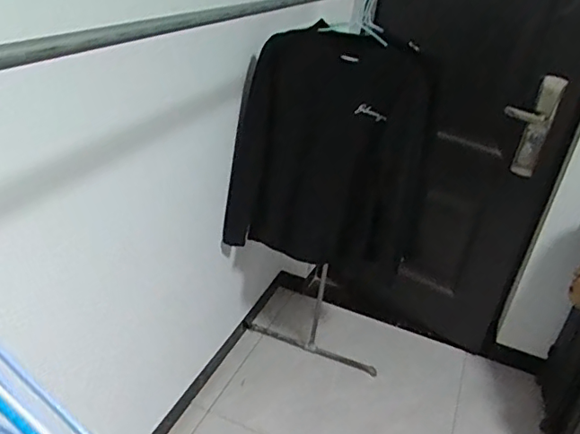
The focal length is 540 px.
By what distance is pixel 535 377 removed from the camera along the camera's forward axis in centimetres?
220.5

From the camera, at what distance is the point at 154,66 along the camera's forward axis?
1.767m

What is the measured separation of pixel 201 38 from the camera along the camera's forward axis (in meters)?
1.652

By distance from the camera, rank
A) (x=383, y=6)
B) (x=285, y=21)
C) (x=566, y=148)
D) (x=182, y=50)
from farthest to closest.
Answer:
(x=383, y=6)
(x=566, y=148)
(x=182, y=50)
(x=285, y=21)

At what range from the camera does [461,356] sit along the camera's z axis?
7.255 ft

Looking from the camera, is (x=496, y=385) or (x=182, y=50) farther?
(x=496, y=385)

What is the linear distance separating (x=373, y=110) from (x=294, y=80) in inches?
9.87

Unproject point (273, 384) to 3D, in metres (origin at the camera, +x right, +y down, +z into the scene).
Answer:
(-0.065, 0.659, 2.123)

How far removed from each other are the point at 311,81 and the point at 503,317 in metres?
1.256

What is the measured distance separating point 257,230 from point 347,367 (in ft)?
2.349

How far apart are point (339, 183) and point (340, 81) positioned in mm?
334

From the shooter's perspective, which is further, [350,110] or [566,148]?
[566,148]

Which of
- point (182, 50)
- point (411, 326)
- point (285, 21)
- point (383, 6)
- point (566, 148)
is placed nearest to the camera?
point (285, 21)

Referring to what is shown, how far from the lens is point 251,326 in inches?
86.95

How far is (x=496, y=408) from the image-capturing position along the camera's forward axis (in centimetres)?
200.8

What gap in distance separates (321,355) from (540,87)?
1.352m

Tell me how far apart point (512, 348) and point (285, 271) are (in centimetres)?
100.4

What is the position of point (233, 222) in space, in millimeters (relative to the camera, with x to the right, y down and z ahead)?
(-183, 19, 1761)

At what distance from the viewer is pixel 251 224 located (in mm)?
1800

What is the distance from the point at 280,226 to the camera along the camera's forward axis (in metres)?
1.880

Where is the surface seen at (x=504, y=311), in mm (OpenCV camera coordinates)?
(845, 374, 2131)

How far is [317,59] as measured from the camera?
1575mm
